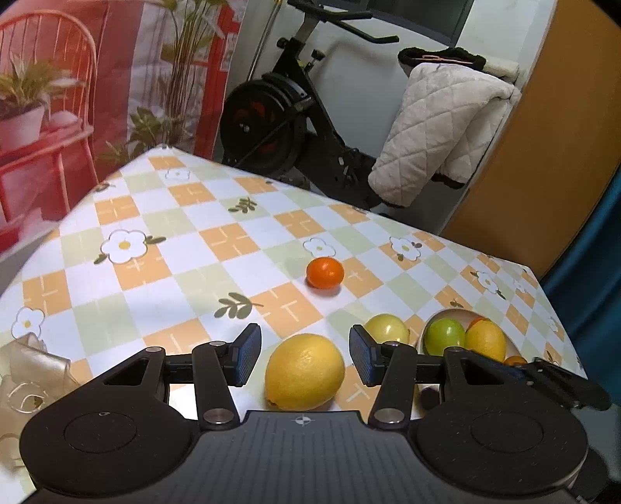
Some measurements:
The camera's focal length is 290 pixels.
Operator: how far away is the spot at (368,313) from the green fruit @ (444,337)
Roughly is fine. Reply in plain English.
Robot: Straight-line distance, the green fruit @ (444,337) to the spot at (368,313): 9 cm.
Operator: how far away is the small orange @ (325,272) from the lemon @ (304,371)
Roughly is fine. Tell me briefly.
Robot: Straight-line distance, the lemon @ (304,371) to the small orange @ (325,272): 13 cm.
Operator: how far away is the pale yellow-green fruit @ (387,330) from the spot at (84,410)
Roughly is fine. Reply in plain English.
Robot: Straight-line distance, the spot at (84,410) to the pale yellow-green fruit @ (387,330): 24 cm.
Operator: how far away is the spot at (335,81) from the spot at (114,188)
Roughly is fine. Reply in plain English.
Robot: Straight-line distance, the spot at (114,188) to the spot at (335,81): 119 cm.
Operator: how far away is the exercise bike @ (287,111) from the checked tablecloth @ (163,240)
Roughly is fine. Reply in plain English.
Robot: Straight-line distance, the checked tablecloth @ (163,240) to the exercise bike @ (287,111): 94 cm.
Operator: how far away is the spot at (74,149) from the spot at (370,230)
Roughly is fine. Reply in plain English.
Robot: Straight-line distance, the spot at (370,230) to the spot at (74,149): 75 cm.
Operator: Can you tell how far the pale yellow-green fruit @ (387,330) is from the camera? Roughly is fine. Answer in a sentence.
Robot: The pale yellow-green fruit @ (387,330) appears at a camera distance of 25 cm.
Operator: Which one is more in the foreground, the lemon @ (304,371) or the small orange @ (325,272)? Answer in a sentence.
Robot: In the comparison between the lemon @ (304,371) and the small orange @ (325,272), the closer to the camera is the lemon.
